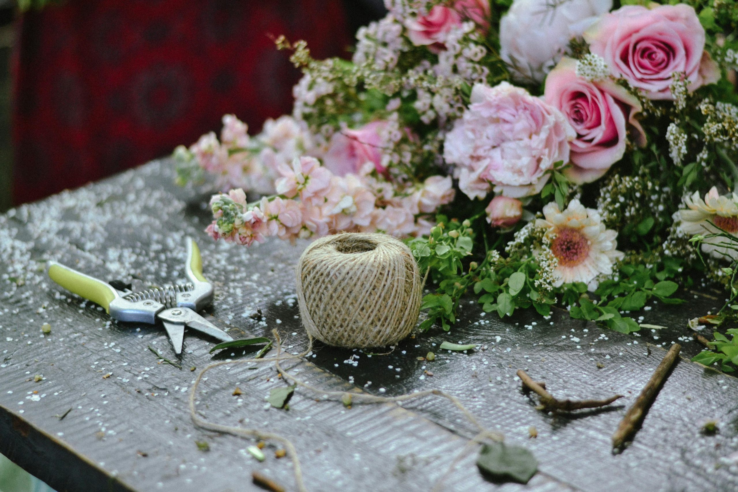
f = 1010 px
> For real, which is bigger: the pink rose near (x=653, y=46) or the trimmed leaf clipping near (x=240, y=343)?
The pink rose, by longest dimension.
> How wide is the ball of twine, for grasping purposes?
Looks like 8.8 cm.
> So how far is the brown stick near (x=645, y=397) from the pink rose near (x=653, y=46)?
Close to 30.9 cm.
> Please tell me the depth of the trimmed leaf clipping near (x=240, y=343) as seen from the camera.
Around 74.3 cm.
